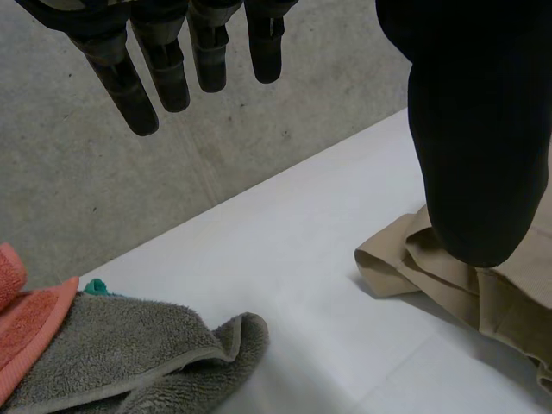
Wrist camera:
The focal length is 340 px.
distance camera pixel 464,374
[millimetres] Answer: Estimated at 252 millimetres.
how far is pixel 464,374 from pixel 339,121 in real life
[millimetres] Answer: 674 millimetres or so.
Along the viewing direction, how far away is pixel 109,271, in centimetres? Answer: Estimated at 59.5 centimetres.
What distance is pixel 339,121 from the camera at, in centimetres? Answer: The depth is 83.2 centimetres.
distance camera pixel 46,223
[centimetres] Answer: Estimated at 57.8 centimetres.
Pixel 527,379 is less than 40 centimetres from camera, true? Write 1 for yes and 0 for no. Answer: 1
